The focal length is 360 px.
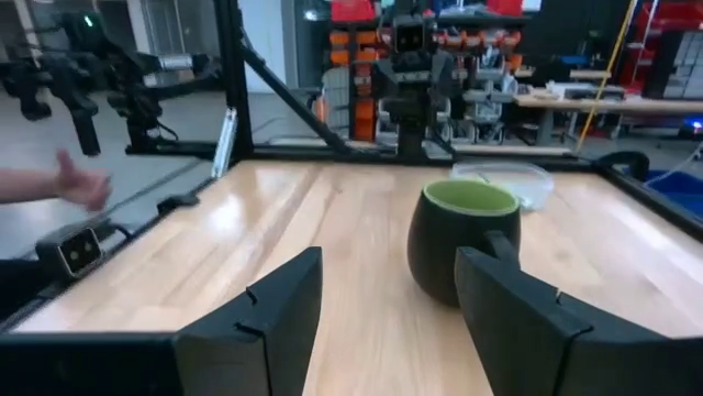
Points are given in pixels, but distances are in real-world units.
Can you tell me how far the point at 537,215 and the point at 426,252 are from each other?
0.968 ft

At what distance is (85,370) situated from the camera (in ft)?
0.116

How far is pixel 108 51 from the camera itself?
0.657m

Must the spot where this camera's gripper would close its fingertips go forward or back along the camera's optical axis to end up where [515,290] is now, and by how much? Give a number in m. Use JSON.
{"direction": "back", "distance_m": 0.035}

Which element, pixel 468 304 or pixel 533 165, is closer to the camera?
pixel 468 304

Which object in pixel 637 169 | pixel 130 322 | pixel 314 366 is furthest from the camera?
pixel 637 169

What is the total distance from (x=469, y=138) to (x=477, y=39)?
1.988 ft

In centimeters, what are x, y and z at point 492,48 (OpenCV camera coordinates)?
(82.1, -88.8, 208.3)

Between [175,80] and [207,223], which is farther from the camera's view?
[175,80]

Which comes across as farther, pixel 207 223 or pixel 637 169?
pixel 637 169

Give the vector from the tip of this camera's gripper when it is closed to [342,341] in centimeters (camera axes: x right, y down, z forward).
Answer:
(-2.0, 10.2, 19.1)

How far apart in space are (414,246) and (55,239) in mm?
357

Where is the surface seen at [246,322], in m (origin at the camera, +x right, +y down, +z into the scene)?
(-0.018, 0.021, 0.061)

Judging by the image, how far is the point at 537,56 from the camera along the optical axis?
430.4cm

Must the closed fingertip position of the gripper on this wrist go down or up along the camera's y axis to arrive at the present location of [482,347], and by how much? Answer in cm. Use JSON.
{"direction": "down", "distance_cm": 1.8}

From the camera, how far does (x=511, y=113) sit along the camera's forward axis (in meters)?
2.292

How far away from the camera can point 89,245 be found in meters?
0.383

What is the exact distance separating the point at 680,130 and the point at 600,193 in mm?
5083

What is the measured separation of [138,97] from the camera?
2.353 ft

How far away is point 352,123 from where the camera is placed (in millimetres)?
2757

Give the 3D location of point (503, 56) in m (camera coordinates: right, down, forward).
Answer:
(0.902, -0.858, 2.123)

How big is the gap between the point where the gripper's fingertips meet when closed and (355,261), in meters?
0.308

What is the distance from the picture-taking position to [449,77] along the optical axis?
0.534 meters

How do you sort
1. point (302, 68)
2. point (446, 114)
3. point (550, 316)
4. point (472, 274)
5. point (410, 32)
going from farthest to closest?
point (302, 68) > point (446, 114) > point (410, 32) > point (472, 274) > point (550, 316)

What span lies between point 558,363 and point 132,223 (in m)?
0.552

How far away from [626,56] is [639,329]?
18.136 ft

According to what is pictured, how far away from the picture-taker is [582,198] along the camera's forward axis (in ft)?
1.904
